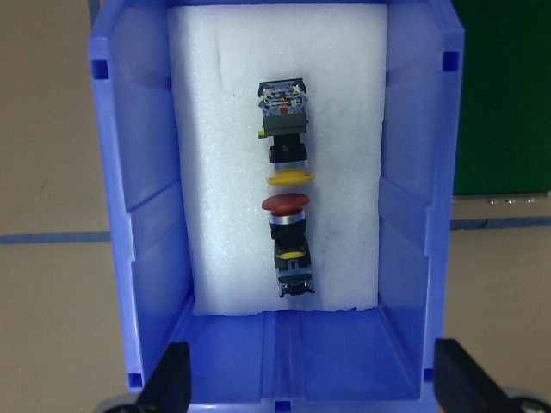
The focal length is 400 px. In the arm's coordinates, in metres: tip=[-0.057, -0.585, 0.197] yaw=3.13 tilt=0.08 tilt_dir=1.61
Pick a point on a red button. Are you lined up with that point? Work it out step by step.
Red button: at (289, 245)
Going straight down, the gripper lands at: (293, 243)
Offset right in the image ≈ -0.004 m
Offset up in the image ≈ -0.002 m
Image right, in the arm's axes = (cos(yaw), sin(yaw)) = (cos(3.13), sin(3.13)) = (-1.000, 0.012)
Image up, in the arm's axes = (-sin(yaw), cos(yaw)) = (-0.012, -1.000)
Move = offset right · image right + offset up · image up = -0.004 · (-1.000, 0.012) + (-0.002) · (-0.012, -1.000) = (0.004, 0.002) m
New position = tip + move = (-0.057, -0.585) + (0.004, 0.002) = (-0.053, -0.583) m
Length of the move = √(0.004² + 0.002²) = 0.004 m
Lined up (within 0.02 m)? 0.004 < 0.02, so yes
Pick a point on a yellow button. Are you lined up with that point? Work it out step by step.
Yellow button: at (284, 137)
Going straight down, the gripper lands at: (293, 243)
Offset right in the image ≈ -0.006 m
Offset up in the image ≈ 0.082 m
Image right, in the arm's axes = (cos(yaw), sin(yaw)) = (cos(3.13), sin(3.13)) = (-1.000, 0.012)
Image up, in the arm's axes = (-sin(yaw), cos(yaw)) = (-0.012, -1.000)
Move = offset right · image right + offset up · image up = -0.006 · (-1.000, 0.012) + 0.082 · (-0.012, -1.000) = (0.005, -0.082) m
New position = tip + move = (-0.057, -0.585) + (0.005, -0.082) = (-0.052, -0.667) m
Length of the move = √(0.005² + (-0.082)²) = 0.082 m
Lined up (within 0.02 m)? 0.082 ≥ 0.02, so no
